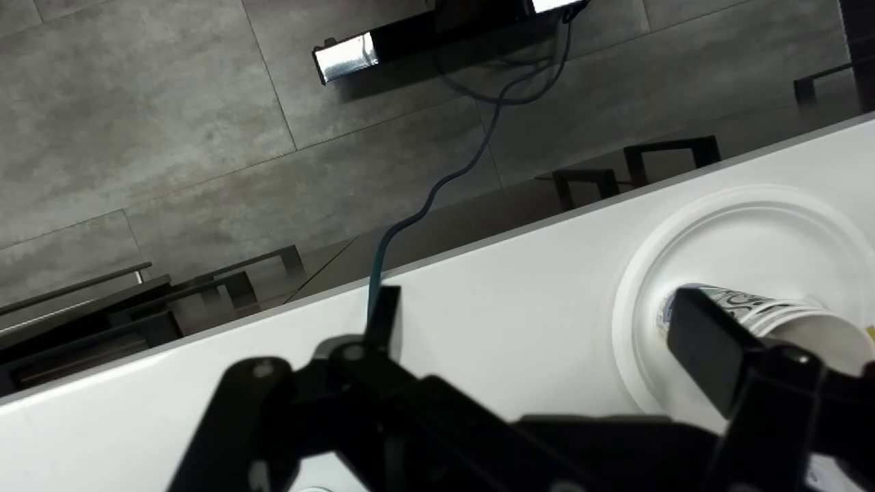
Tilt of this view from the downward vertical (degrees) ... 8 degrees
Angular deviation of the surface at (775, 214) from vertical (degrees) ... 52 degrees
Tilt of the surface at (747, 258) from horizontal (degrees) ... 2 degrees
